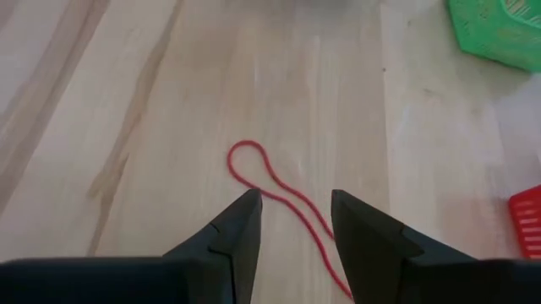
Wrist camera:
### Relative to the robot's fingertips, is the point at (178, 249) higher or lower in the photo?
The point at (178, 249) is lower in the photo.

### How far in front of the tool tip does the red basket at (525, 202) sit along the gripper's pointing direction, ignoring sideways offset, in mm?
I'd say 106mm.

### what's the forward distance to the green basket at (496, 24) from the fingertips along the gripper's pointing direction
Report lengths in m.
About 0.200m, forward only.

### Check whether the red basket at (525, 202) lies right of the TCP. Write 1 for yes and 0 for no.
1

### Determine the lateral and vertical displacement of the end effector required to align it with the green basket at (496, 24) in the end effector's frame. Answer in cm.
It's 20.9cm to the right and 8.1cm up in the gripper's frame.

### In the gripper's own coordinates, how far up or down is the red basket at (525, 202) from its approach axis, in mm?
The up/down offset of the red basket at (525, 202) from the tool axis, in the gripper frame, is 64mm down.

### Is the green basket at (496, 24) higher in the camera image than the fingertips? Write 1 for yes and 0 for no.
1.

